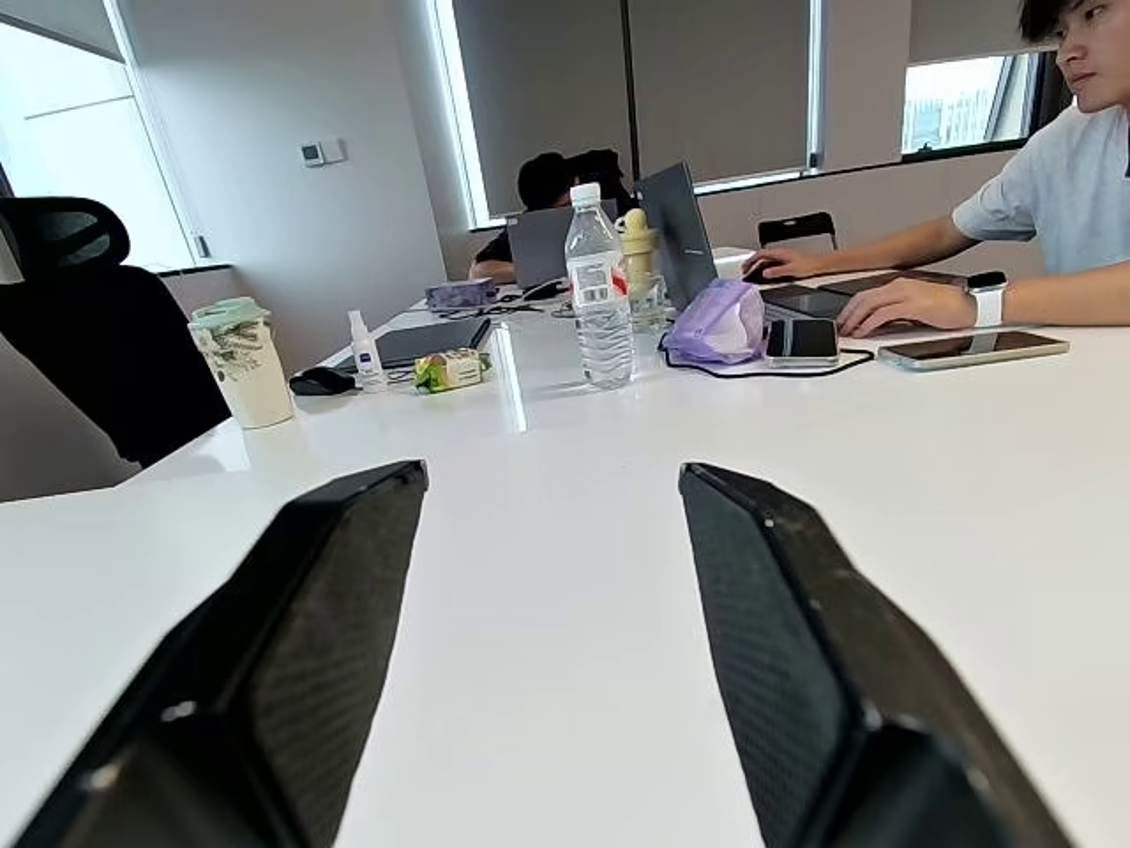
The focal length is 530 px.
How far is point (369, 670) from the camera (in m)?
0.08
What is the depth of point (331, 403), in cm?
76.9
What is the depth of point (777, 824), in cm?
6.4
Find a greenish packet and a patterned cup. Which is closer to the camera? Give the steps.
Greenish packet: pixel (454, 371), depth: about 72.7 cm
Patterned cup: pixel (244, 364), depth: about 63.9 cm
Compare the depths: 63.9 < 72.7
Answer: patterned cup
